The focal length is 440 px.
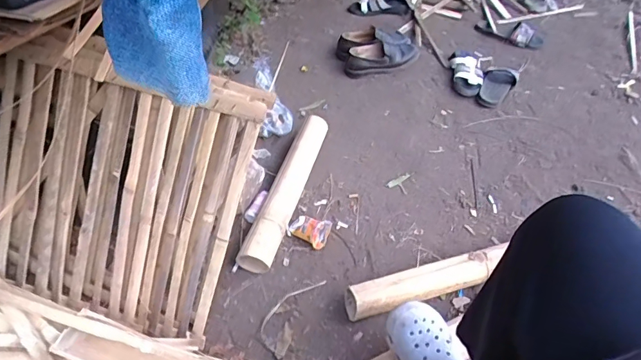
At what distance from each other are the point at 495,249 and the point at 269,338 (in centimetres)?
53.2

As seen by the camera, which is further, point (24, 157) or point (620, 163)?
point (620, 163)

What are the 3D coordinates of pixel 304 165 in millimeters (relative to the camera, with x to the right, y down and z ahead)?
(-42, -39, 1174)

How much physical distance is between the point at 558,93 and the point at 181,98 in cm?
156.1

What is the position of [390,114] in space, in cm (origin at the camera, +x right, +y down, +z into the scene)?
(21.9, -20.5, 135.0)

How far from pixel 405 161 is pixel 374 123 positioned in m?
0.158

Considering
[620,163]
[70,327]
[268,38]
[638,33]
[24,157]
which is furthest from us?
[638,33]

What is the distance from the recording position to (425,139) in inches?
51.73

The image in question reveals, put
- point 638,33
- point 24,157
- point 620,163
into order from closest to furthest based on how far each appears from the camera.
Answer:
point 24,157, point 620,163, point 638,33

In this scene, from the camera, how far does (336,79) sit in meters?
1.441

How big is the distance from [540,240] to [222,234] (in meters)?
0.529

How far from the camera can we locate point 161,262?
33.16 inches

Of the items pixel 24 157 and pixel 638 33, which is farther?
pixel 638 33

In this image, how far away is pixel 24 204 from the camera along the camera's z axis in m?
0.875

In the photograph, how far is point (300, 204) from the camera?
1.123 metres

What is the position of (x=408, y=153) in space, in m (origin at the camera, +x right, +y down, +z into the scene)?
(0.259, -0.079, 1.281)

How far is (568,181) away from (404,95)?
54.4 centimetres

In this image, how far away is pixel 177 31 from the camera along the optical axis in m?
0.231

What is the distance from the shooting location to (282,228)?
1009mm

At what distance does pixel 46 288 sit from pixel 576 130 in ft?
4.926

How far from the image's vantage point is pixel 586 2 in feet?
6.579

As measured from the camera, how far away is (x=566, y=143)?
134.1cm

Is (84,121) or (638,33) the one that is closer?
(84,121)
